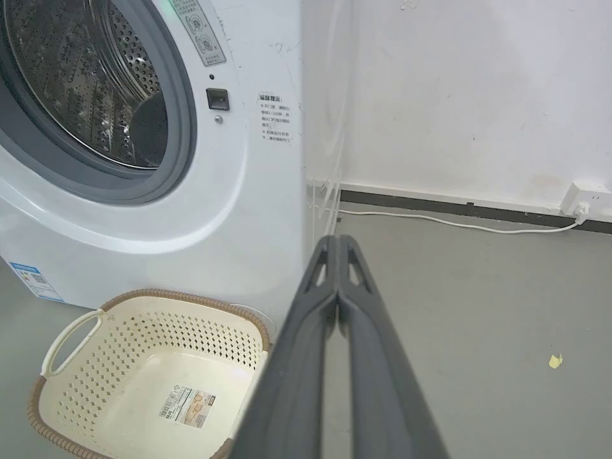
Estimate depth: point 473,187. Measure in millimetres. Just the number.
860
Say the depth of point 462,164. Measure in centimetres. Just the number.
83
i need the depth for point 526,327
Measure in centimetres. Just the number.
65
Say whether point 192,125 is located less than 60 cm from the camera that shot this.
yes
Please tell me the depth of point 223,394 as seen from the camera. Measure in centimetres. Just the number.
56
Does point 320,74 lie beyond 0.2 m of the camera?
yes
